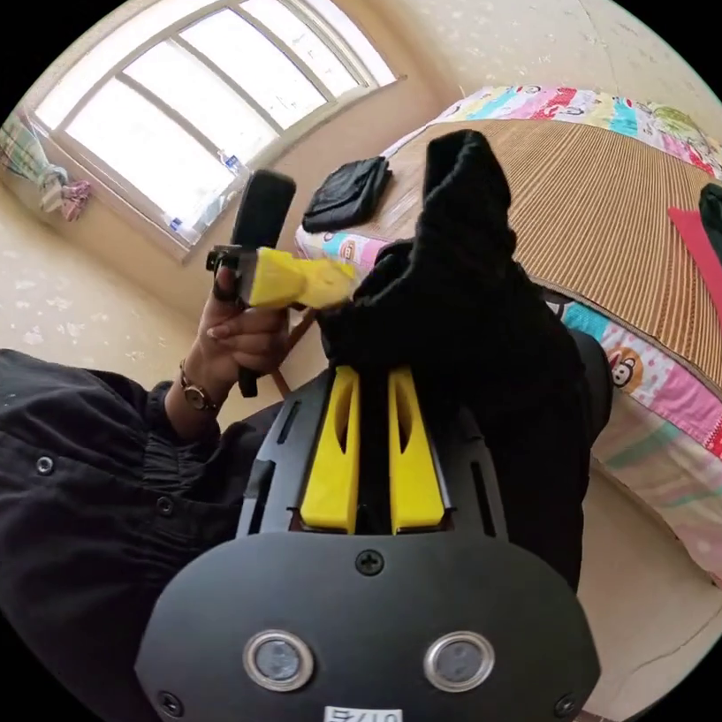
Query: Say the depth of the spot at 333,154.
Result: approx. 110.7 cm
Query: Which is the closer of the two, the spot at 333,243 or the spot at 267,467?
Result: the spot at 267,467
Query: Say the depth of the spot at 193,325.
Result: approx. 118.0 cm
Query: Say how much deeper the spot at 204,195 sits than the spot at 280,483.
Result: approx. 93.9 cm
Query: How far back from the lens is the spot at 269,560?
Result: approx. 4.2 cm
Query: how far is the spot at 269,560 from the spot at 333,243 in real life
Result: approx. 74.6 cm
